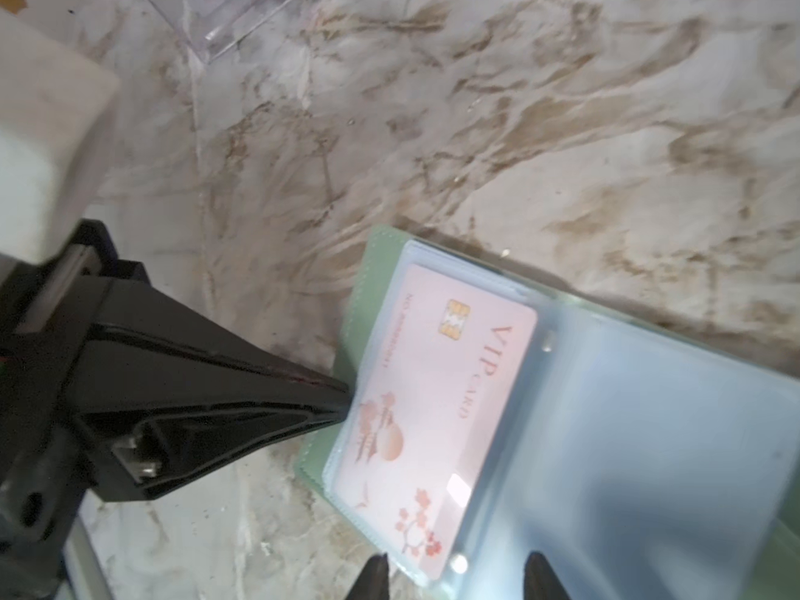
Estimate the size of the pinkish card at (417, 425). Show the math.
True span ≈ 8.7 cm
Edges: (377, 533), (470, 286)
Apparent span = sqrt((470 - 377)^2 + (533 - 286)^2) = 264 px
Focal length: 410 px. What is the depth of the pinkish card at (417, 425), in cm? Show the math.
Distance from the camera = focal length * true span / apparent span = 410 * 8.7 / 264 = 13.5 cm
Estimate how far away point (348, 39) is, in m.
0.196
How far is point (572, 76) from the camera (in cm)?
13.9
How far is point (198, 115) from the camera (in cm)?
25.4
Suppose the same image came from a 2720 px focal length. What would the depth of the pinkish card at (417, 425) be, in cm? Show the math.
Distance from the camera = focal length * true span / apparent span = 2720 * 8.7 / 264 = 89.6 cm
